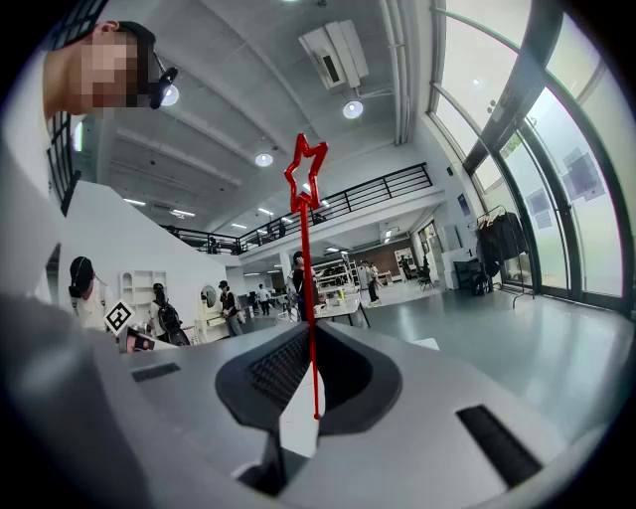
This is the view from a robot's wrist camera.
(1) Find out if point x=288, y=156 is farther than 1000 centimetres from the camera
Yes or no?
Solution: No
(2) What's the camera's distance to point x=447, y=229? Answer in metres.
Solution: Depth: 3.318 metres.
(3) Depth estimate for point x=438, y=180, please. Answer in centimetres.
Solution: 324.7 centimetres or so.
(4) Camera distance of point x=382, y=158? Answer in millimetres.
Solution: 4367 millimetres.
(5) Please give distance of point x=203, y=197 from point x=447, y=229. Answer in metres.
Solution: Roughly 9.570 metres.
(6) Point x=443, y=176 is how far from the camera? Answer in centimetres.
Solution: 292.0 centimetres.
